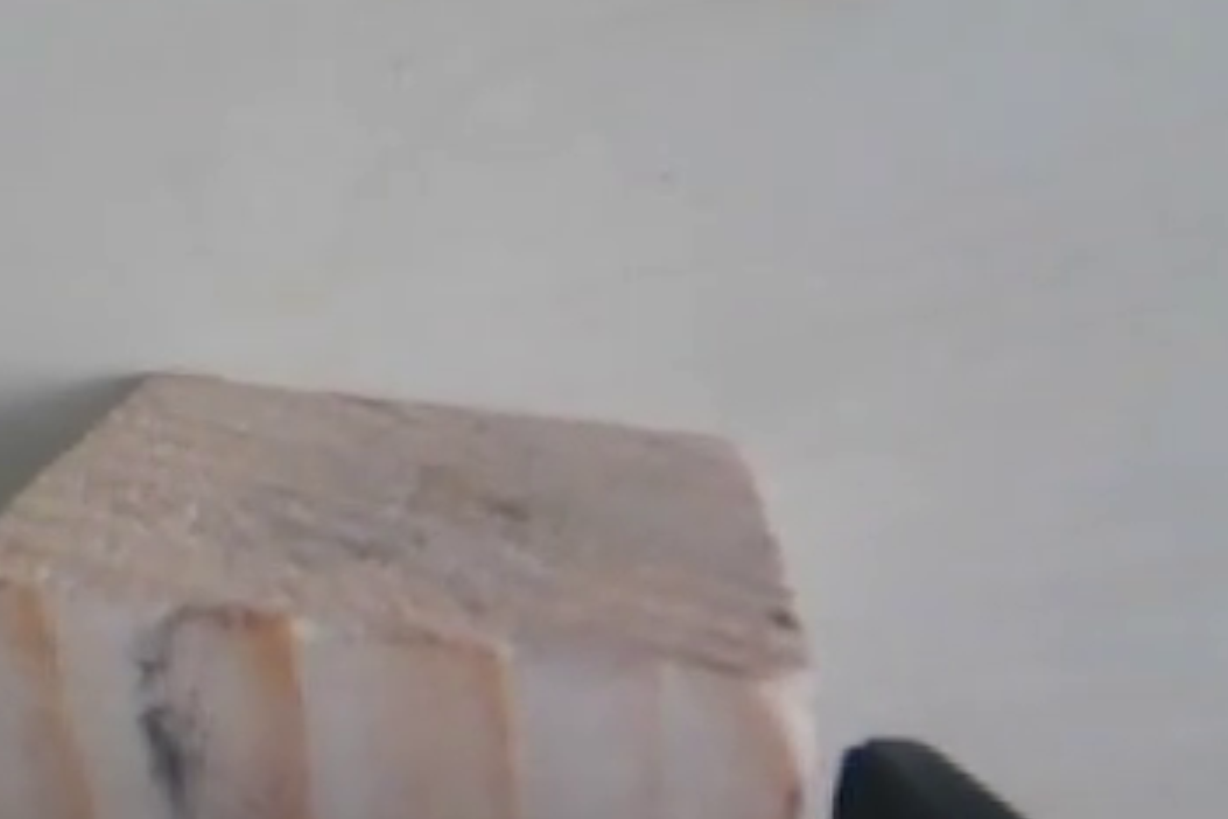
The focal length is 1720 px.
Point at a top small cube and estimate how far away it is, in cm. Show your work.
Position in the image: (355, 516)
Edges: (39, 478), (780, 564)
Apparent span = sqrt((780 - 39)^2 + (564 - 478)^2) = 746 px
Physical span: about 5.0 cm
Distance = focal length * physical span / apparent span = 1720 * 5.0 / 746 = 11.5 cm
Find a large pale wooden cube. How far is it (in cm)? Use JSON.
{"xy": [369, 747], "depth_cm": 9.6}
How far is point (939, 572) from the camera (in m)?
0.140
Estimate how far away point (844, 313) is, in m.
0.136
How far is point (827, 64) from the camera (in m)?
0.132
